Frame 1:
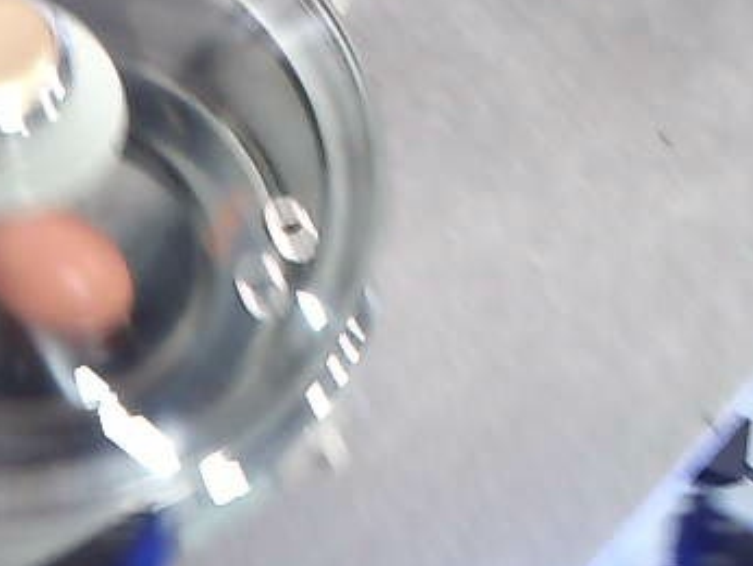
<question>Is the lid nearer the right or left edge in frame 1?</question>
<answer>Left</answer>
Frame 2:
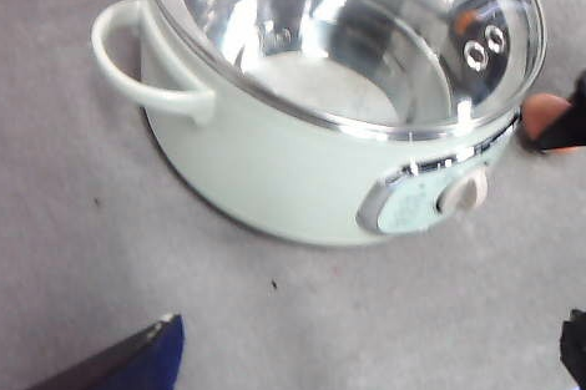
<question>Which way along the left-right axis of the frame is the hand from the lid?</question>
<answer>Left</answer>
